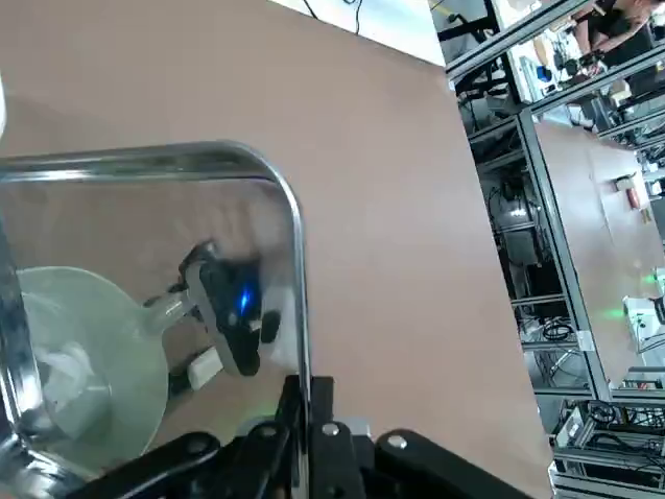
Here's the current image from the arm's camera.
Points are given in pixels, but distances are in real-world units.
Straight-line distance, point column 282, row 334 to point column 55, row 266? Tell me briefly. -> ~0.124 meters
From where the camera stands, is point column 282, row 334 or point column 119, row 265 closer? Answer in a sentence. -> The closer one is point column 282, row 334.
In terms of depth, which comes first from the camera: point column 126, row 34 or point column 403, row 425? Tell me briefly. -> Should be point column 126, row 34.
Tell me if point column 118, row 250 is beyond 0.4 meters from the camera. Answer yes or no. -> no
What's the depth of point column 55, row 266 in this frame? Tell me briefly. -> Approximately 0.195 meters.
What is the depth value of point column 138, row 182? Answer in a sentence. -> The depth is 0.160 meters.
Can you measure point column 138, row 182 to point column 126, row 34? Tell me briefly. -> Around 0.488 meters, point to point.
